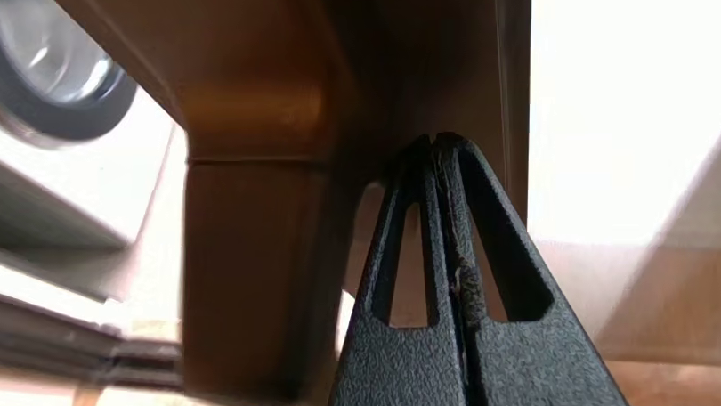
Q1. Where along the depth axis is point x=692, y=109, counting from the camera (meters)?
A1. approx. 1.170 meters

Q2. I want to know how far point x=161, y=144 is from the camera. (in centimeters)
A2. approx. 132.1 centimeters

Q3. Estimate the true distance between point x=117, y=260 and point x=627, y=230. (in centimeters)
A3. approx. 109.0 centimeters

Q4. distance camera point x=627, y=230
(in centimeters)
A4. approx. 112.0 centimeters

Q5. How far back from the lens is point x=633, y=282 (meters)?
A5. approx. 1.089 meters

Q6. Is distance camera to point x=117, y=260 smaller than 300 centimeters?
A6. yep

